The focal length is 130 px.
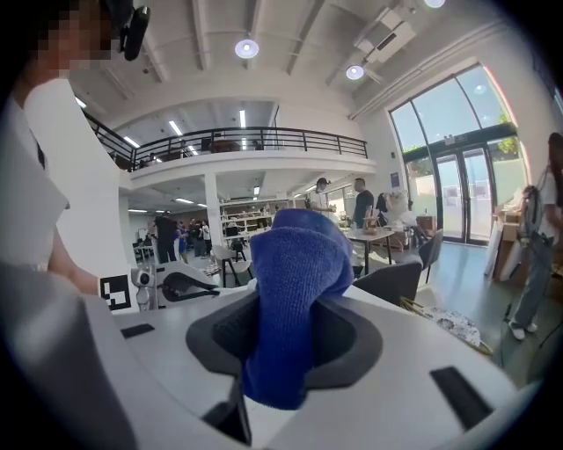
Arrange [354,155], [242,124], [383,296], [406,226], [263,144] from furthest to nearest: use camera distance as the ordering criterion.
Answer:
1. [242,124]
2. [354,155]
3. [263,144]
4. [406,226]
5. [383,296]

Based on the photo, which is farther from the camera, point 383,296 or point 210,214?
point 210,214

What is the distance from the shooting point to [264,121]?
17.548 ft

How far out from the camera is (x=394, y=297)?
1.802 ft

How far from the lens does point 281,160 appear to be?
332.7 cm

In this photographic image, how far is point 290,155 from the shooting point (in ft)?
10.816

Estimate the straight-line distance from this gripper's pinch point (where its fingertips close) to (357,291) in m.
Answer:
0.561

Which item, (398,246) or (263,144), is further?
(263,144)

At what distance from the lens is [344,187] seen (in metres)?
5.854

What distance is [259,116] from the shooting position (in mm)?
4962

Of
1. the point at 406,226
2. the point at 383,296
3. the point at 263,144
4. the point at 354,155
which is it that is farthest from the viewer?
the point at 354,155

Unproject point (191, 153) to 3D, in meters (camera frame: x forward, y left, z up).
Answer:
(3.465, 2.994, 2.331)

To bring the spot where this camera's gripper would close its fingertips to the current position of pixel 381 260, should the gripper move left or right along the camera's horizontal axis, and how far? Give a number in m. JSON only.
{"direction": "right", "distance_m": 1.995}

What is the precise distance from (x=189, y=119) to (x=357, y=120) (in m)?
7.329

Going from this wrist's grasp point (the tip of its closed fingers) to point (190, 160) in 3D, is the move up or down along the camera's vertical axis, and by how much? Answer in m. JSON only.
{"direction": "up", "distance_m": 1.703}

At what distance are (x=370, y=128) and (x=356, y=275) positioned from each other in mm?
5414

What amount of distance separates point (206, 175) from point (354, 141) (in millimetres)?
5054

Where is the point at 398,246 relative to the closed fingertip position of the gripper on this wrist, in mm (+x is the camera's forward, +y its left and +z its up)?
(2530, -2783, -462)

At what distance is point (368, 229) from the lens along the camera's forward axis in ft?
5.551

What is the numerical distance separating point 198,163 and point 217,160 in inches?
21.09

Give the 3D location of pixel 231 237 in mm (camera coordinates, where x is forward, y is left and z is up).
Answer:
(3200, 1315, -310)

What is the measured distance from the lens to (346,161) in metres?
3.748

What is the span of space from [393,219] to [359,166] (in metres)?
2.058

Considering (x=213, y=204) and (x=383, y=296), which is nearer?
(x=383, y=296)

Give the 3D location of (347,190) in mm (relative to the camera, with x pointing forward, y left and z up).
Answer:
(5829, -2971, 1665)

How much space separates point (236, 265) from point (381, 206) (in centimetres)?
453.2

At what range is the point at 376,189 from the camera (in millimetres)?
4146
